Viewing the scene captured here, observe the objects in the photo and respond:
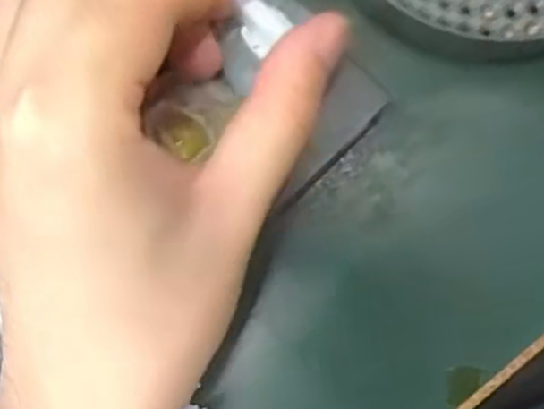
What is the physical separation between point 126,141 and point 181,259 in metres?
0.03

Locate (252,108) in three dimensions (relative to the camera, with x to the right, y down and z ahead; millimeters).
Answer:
(-5, -24, 170)

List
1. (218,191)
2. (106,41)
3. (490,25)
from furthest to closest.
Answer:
(490,25) → (218,191) → (106,41)

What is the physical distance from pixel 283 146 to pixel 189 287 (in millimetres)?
43

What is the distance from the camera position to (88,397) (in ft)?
0.50

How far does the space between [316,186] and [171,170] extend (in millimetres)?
83

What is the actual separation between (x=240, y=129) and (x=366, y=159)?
0.08 metres

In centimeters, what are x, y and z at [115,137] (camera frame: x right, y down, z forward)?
(-3.2, -1.4, 13.9)

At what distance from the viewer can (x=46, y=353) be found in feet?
0.50

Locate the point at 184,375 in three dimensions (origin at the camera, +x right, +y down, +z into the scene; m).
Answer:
(-0.022, 0.044, 0.169)

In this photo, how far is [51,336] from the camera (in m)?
0.15

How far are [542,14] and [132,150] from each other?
0.14 meters

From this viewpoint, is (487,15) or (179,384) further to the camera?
(487,15)

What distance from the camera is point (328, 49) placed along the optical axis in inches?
7.11

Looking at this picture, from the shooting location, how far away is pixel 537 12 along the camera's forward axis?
223 millimetres

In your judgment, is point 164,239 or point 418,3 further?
point 418,3

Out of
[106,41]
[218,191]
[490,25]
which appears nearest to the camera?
[106,41]

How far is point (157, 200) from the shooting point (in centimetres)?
15.0

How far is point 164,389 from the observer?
0.16 meters

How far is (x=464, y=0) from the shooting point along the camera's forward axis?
0.22 m

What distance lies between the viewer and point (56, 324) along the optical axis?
150mm

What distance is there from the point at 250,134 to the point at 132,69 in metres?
0.04
